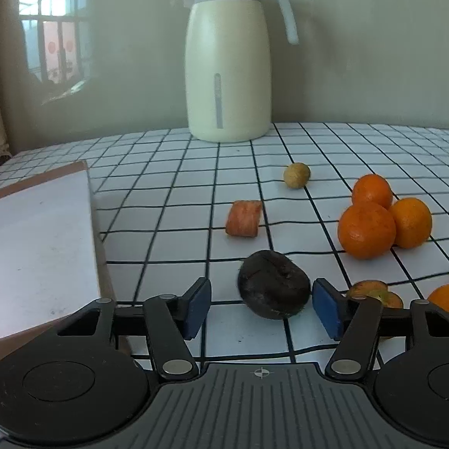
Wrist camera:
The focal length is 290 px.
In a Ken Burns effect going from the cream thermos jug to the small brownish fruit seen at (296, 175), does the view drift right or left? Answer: Right.
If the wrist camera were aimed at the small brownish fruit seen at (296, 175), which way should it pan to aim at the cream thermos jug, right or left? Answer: Left.
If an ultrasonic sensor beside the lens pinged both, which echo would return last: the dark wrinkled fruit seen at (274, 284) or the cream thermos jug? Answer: The cream thermos jug.
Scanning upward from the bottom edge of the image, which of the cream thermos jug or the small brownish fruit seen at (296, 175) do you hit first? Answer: The small brownish fruit.
